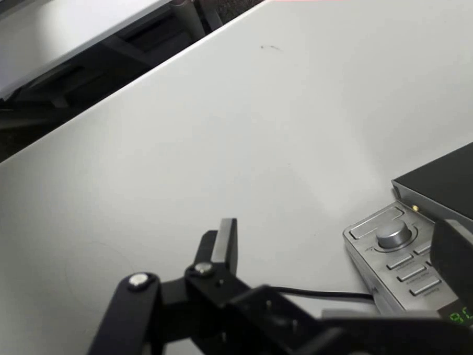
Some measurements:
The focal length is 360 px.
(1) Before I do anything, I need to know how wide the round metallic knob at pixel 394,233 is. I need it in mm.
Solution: 30
